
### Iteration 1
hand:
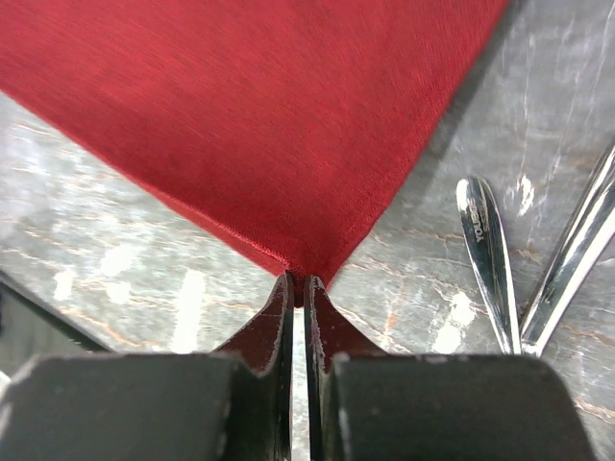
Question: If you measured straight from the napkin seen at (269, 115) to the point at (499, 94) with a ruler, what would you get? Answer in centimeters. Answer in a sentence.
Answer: From the napkin seen at (269, 115) to the point at (499, 94) it is 10.5 cm.

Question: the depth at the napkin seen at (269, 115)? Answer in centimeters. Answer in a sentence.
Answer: The range from the camera to the napkin seen at (269, 115) is 19.2 cm.

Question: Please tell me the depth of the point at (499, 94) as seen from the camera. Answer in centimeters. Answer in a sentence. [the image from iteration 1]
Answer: From the lens, the point at (499, 94) is about 15.0 cm away.


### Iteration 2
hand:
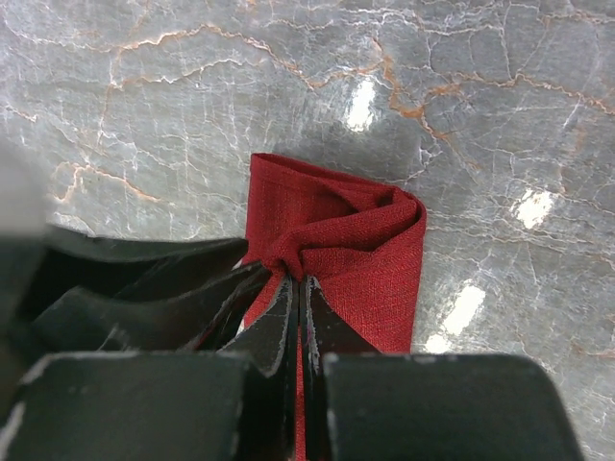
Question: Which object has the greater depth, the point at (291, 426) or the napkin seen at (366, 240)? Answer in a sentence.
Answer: Looking at the point at (291, 426) and the napkin seen at (366, 240), the one further back is the napkin seen at (366, 240).

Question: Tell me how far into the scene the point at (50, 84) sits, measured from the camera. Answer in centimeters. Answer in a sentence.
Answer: The image puts the point at (50, 84) at a depth of 25.9 cm.


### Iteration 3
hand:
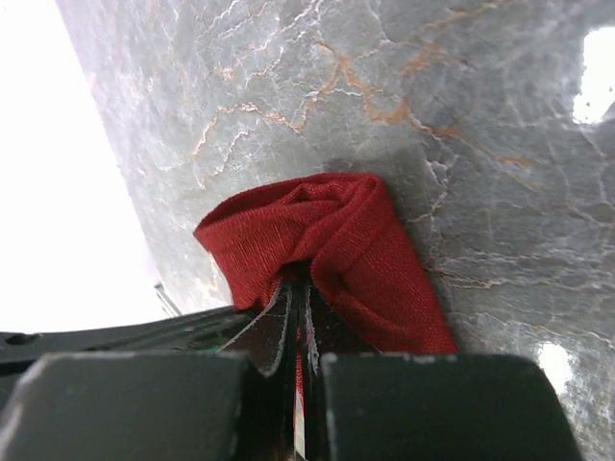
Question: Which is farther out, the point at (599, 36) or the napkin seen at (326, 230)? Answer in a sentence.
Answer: From the camera's viewpoint, the farther of the point at (599, 36) and the napkin seen at (326, 230) is the napkin seen at (326, 230).


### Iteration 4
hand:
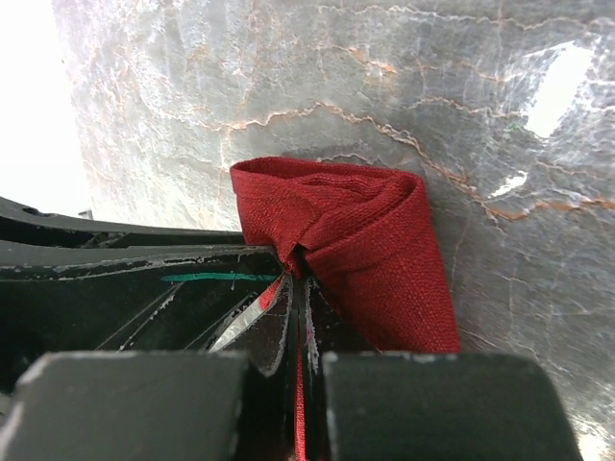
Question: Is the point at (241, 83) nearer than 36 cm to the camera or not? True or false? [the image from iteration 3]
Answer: true

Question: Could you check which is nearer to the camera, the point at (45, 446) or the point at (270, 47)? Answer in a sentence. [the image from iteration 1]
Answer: Between the point at (45, 446) and the point at (270, 47), the one closer to the camera is the point at (45, 446).

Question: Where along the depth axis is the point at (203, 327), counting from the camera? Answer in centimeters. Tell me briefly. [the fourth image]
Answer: The point at (203, 327) is at a depth of 12.9 cm.

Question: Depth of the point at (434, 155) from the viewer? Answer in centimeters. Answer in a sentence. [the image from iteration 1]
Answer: The image puts the point at (434, 155) at a depth of 16.6 cm.

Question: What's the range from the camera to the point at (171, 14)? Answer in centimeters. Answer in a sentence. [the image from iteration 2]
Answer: Measured from the camera, the point at (171, 14) is 20.4 cm away.

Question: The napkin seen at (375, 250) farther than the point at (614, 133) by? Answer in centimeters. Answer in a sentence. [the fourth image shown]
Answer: The distance from the camera to the napkin seen at (375, 250) minus the distance to the point at (614, 133) comes out to 2.7 cm.

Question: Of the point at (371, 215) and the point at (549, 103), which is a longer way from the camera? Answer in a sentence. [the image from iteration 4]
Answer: From the camera's viewpoint, the farther of the point at (371, 215) and the point at (549, 103) is the point at (371, 215).

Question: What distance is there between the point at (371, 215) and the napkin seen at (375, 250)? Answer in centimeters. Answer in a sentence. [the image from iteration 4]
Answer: The point at (371, 215) and the napkin seen at (375, 250) sit about 1.0 cm from each other.

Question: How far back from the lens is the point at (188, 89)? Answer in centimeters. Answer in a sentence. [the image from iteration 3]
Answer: The camera sees the point at (188, 89) at a depth of 21.8 cm.

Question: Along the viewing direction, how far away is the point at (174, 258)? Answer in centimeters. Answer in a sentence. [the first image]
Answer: From the lens, the point at (174, 258) is about 25.6 cm away.

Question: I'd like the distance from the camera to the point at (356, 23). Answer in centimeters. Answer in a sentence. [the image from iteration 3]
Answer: The camera is separated from the point at (356, 23) by 10.6 cm.

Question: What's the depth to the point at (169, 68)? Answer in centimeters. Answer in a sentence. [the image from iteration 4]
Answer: In camera coordinates, the point at (169, 68) has a depth of 20.8 cm.

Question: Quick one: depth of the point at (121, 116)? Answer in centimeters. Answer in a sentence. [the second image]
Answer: Measured from the camera, the point at (121, 116) is 24.0 cm away.

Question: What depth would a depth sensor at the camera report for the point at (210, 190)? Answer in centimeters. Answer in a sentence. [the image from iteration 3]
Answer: Measured from the camera, the point at (210, 190) is 25.1 cm away.

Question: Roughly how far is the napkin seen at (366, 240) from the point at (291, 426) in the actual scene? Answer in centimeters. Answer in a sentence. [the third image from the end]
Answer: The direct distance between the napkin seen at (366, 240) and the point at (291, 426) works out to 10.1 cm.

